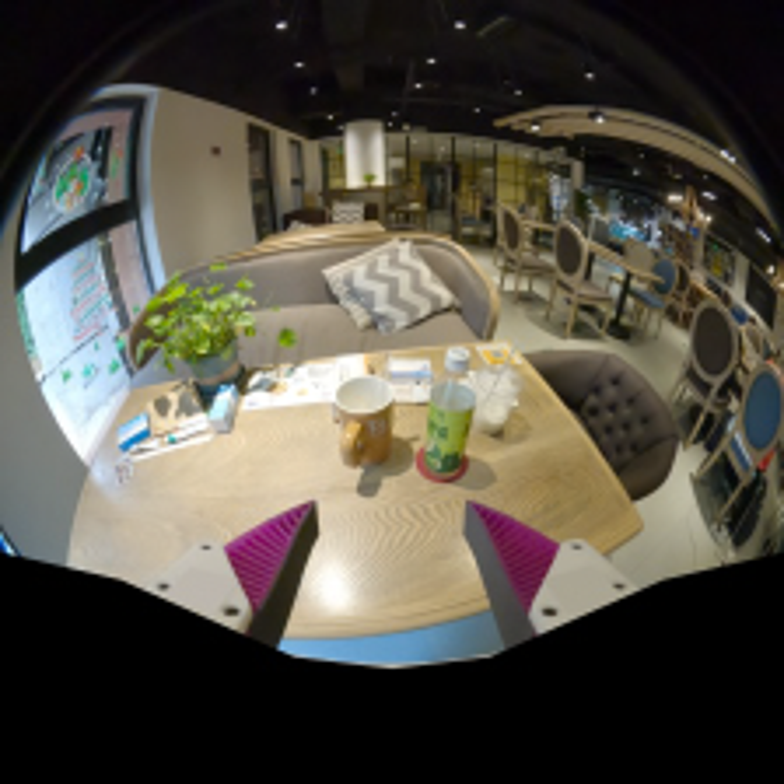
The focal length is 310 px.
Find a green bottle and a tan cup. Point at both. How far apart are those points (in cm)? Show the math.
Green bottle: at (449, 428), depth ≈ 41.9 cm
Tan cup: at (369, 425), depth ≈ 43.3 cm
Difference across the image ≈ 11.3 cm
Depth difference = 43.3 - 41.9 = 1.4 cm
Distance = √(difference across the image² + depth difference²) = √(11.3² + 1.4²) = 11.4 cm
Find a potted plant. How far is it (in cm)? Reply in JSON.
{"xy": [194, 330], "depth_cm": 53.6}
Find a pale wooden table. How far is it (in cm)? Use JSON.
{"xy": [211, 509], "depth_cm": 41.4}
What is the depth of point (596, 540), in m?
0.354
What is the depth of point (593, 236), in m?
4.636
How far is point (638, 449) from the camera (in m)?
0.661
